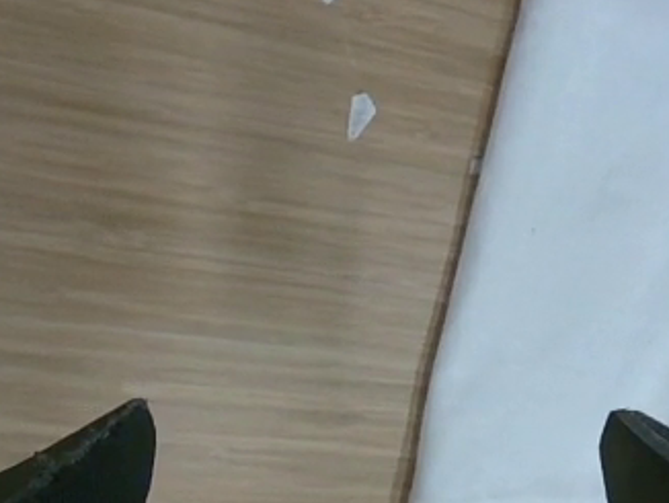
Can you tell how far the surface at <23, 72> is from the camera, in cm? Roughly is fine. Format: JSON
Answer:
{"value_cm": 26}
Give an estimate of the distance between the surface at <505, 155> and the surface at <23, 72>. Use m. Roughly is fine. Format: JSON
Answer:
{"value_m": 0.16}
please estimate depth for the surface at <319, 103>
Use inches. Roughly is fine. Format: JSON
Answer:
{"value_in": 11}
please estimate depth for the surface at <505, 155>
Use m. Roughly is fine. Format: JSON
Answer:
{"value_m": 0.30}
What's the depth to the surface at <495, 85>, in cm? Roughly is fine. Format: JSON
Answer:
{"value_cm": 29}
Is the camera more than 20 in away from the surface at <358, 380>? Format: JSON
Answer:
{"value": false}
